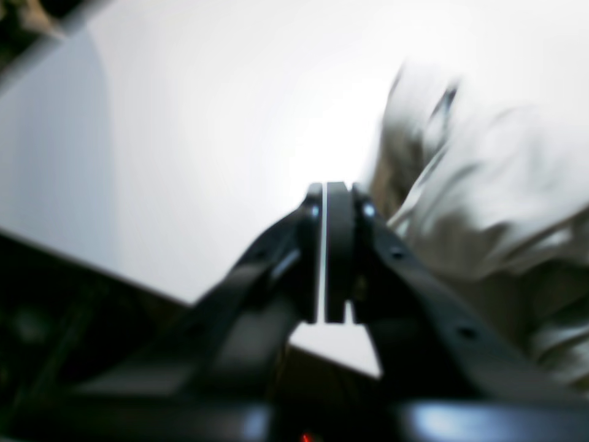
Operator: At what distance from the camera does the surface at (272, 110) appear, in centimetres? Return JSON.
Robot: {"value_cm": 27.0}
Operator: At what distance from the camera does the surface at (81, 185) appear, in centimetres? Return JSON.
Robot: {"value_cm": 24.0}
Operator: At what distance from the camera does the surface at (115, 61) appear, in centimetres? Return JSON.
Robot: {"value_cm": 29.4}
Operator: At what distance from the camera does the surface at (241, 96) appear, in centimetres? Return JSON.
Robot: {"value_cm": 27.7}
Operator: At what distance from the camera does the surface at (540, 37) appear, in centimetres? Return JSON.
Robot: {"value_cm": 32.1}
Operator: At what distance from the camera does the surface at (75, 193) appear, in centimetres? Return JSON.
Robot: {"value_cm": 23.6}
